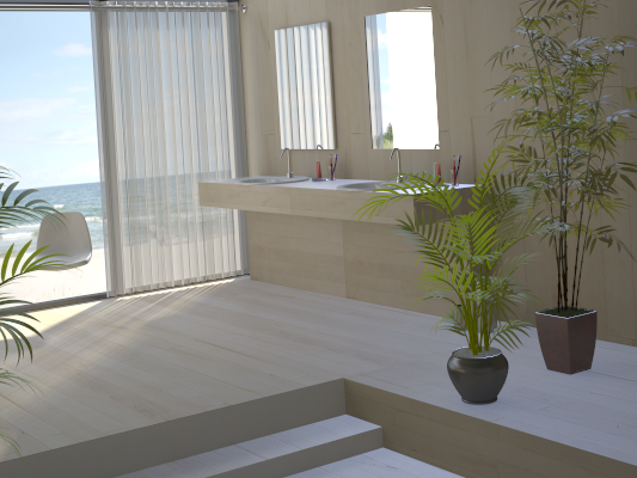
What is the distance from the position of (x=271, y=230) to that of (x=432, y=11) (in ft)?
7.30

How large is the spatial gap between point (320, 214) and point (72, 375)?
1.85 metres

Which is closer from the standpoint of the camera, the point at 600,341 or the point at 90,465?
the point at 90,465

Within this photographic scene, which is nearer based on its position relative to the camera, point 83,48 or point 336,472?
point 336,472

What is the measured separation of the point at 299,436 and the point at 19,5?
12.2 ft

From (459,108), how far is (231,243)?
2.52m

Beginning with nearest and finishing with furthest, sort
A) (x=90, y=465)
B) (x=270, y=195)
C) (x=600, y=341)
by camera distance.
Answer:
1. (x=90, y=465)
2. (x=600, y=341)
3. (x=270, y=195)

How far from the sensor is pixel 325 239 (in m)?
7.20

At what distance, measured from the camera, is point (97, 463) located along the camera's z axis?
4.39 meters

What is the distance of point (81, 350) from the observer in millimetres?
5998

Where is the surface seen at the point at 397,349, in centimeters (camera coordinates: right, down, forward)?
(41, 57, 559)

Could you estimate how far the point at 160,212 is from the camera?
25.1 ft

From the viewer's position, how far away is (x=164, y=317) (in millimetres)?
6811

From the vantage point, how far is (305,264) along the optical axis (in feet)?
24.4

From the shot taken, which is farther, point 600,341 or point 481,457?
point 600,341

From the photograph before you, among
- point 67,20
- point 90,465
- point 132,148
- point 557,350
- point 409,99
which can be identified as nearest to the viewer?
point 90,465

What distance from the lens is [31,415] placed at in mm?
4780

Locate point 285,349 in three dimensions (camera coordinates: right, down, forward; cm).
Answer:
(-18, 58, 574)

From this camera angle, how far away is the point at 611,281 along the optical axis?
543 centimetres

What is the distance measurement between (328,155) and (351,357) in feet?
7.09

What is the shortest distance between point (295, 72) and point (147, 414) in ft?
11.2

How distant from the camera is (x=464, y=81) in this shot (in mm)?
6101

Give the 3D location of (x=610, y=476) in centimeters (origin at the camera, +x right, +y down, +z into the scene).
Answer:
(102, 82, 384)
